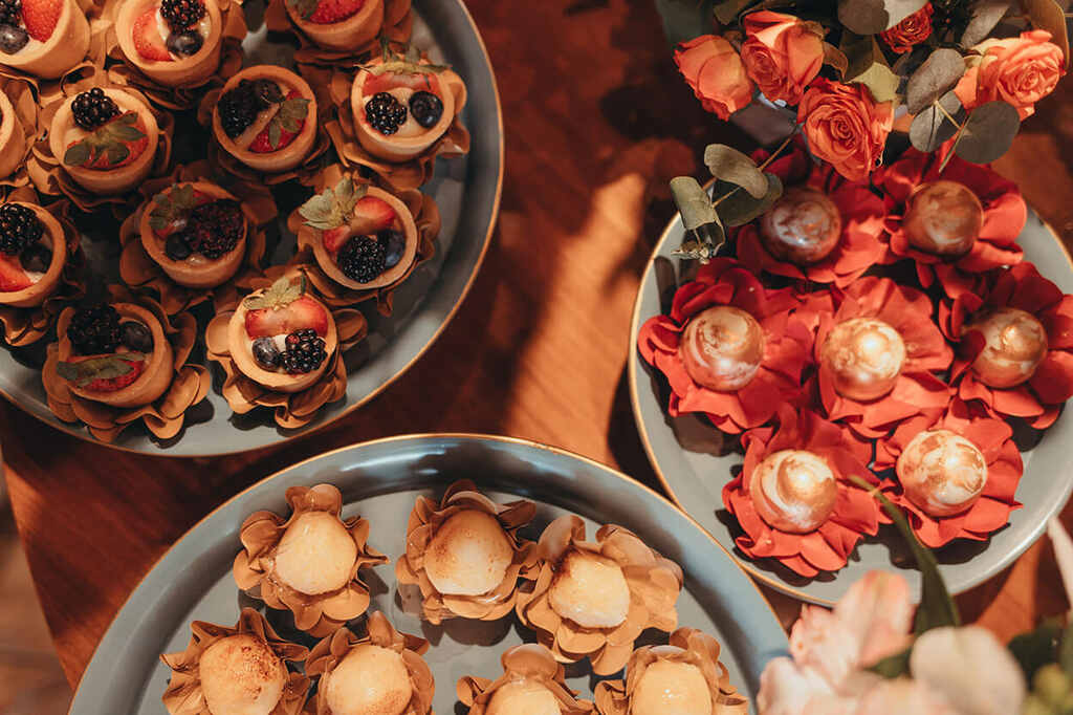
1. How broad is the dessert with berries on top at (282, 337) (cm)?
Around 4.6 cm across.
2. Looking at the picture, what's the actual width of the berry tart at (104, 139) (cm)?
Best guess: 4.8 cm.
3. Let's figure out how wide the red paper petal wrapper at (774, 359) is. (Unit: cm)
Roughly 7.5 cm.
4. Am I right that the brown paper petal wrapper at (127, 416) is wider than 3 cm? Write 1 for yes and 0 for no.
1
5. please estimate depth for the mini tart shell at (148, 374)
(Unit: cm)
About 42.8 cm.
6. How far should the jaws open to grab the mini tart shell at (148, 374) (cm)?
Roughly 4.9 cm.
7. How far is the gray ceramic platter at (388, 516) from where the picture was taken (cm)?
Roughly 45.4 cm from the viewpoint.
8. How far apart are the gray ceramic platter at (388, 516) and the berry tart at (104, 139) in real space, point to point (cm)?
~20.1 cm
